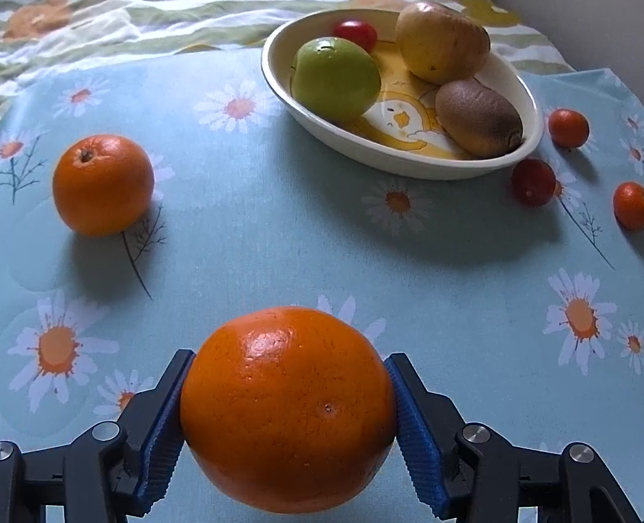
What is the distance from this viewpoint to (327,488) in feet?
0.257

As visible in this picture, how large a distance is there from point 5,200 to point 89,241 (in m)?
0.093

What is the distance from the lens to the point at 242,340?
8.8 cm

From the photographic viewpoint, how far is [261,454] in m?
0.074

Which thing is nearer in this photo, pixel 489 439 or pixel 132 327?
pixel 489 439

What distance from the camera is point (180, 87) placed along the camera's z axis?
25.3cm

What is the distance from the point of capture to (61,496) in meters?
0.056

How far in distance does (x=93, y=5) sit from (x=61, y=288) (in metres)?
0.967

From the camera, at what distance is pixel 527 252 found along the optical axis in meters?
0.203

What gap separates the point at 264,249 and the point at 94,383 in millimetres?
107

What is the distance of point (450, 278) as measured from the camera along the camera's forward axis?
0.190 metres

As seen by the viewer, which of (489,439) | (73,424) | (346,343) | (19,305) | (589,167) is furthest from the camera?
(589,167)

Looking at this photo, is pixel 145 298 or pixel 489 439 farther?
pixel 145 298

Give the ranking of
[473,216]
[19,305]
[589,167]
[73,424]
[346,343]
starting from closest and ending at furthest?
1. [346,343]
2. [73,424]
3. [19,305]
4. [473,216]
5. [589,167]

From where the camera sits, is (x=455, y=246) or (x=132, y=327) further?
(x=455, y=246)

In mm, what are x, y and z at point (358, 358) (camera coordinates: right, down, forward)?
(9, 24, 93)

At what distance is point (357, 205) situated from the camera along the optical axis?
0.683ft

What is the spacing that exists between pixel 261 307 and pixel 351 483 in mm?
104

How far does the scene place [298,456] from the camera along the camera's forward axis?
75 mm

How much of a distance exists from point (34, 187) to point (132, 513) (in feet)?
0.760

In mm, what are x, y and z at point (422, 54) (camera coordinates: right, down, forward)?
(74, -146, 235)

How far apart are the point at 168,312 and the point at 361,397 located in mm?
116

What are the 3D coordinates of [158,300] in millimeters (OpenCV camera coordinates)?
(-78, 19, 171)
